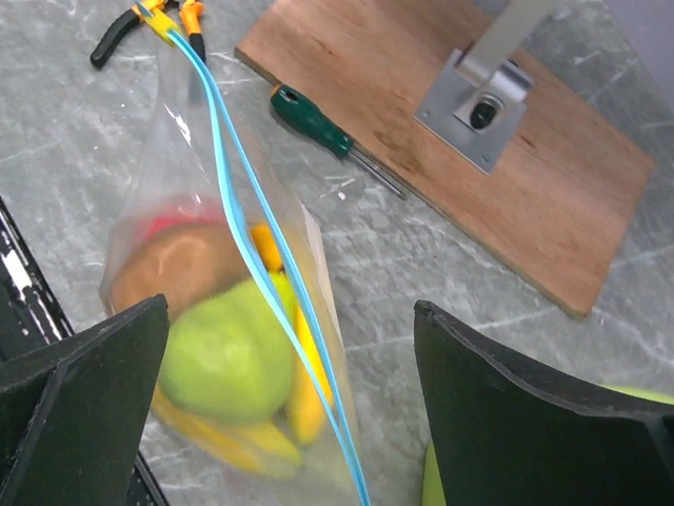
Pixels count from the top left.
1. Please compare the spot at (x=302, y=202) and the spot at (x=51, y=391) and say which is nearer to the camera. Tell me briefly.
The spot at (x=51, y=391) is closest.
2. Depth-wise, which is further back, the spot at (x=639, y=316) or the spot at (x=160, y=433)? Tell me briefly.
My answer is the spot at (x=639, y=316).
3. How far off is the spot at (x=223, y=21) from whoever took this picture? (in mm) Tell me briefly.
It's roughly 422 millimetres from the lens.
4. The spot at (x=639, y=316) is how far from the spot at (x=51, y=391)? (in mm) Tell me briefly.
Somewhere around 588 millimetres.
